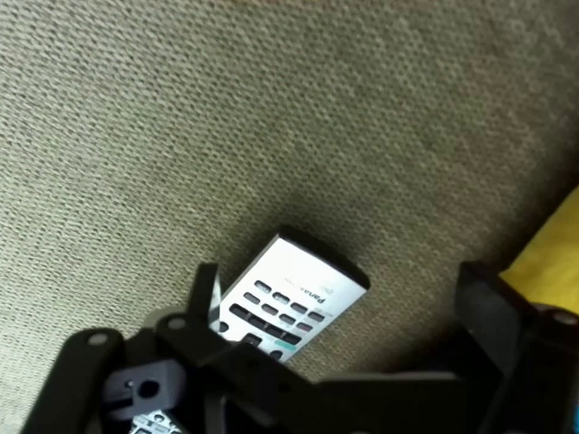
If I'm looking through this camera, how far away is the spot at (330, 235), in inches? Number only. -> 8.6
Where along the depth axis is the spot at (447, 284), counting from the camera, in inches? Number only. -> 9.2
How far does the camera sit from the spot at (449, 179), in inches? Number only. -> 8.1
